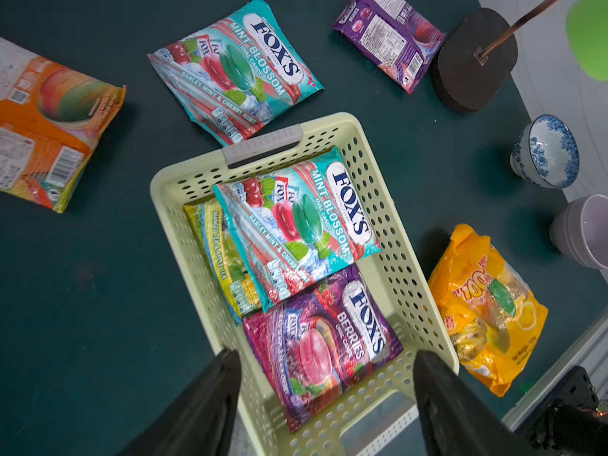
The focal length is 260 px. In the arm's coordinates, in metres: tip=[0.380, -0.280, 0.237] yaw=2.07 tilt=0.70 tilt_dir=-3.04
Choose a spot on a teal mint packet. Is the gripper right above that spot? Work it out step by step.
Teal mint packet: at (302, 225)
Where the gripper would land: (274, 303)
Gap right in the image ≈ 0.027 m
Gap up in the image ≈ 0.076 m
Image right, in the arm's axes = (cos(yaw), sin(yaw)) = (cos(2.07), sin(2.07)) = (-0.479, 0.878)
Image up, in the arm's axes = (-sin(yaw), cos(yaw)) = (-0.878, -0.479)
Move = gap right × image right + gap up × image up = 0.027 × (-0.479, 0.878) + 0.076 × (-0.878, -0.479) = (-0.080, -0.013) m
New position = tip + move = (0.380, -0.280) + (-0.080, -0.013) = (0.300, -0.293) m
Distance to move = √((-0.080)² + (-0.013)²) = 0.081 m
Lined up (within 0.02 m)? 0.081 ≥ 0.02, so no
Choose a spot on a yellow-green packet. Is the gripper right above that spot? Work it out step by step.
Yellow-green packet: at (220, 253)
Where the gripper would land: (274, 303)
Gap right in the image ≈ -0.056 m
Gap up in the image ≈ 0.049 m
Image right, in the arm's axes = (cos(yaw), sin(yaw)) = (cos(2.07), sin(2.07)) = (-0.479, 0.878)
Image up, in the arm's axes = (-sin(yaw), cos(yaw)) = (-0.878, -0.479)
Move = gap right × image right + gap up × image up = -0.056 × (-0.479, 0.878) + 0.049 × (-0.878, -0.479) = (-0.016, -0.073) m
New position = tip + move = (0.380, -0.280) + (-0.016, -0.073) = (0.364, -0.353) m
Distance to move = √((-0.016)² + (-0.073)²) = 0.075 m
Lined up (within 0.02 m)? 0.075 ≥ 0.02, so no
